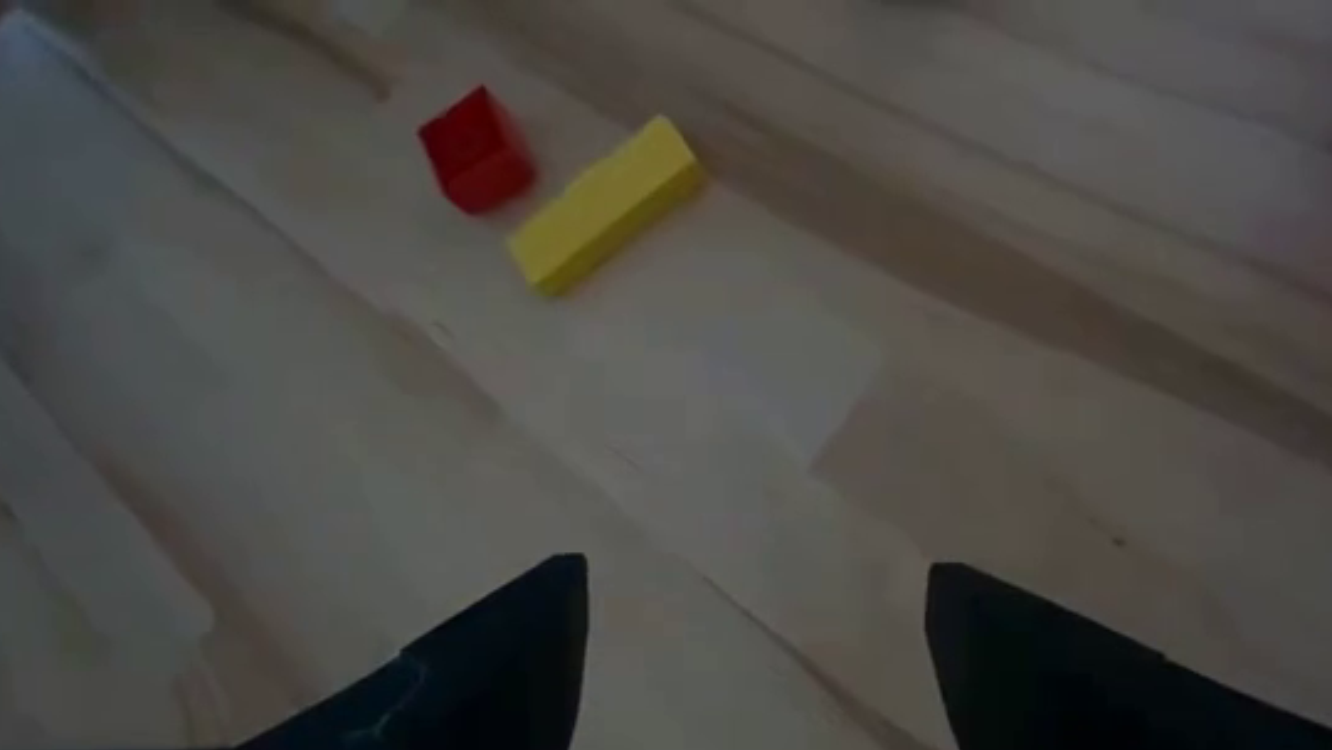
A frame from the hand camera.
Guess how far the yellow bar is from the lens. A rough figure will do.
About 11 inches
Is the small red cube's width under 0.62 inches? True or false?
False
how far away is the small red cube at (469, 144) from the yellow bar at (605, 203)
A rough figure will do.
About 2 inches
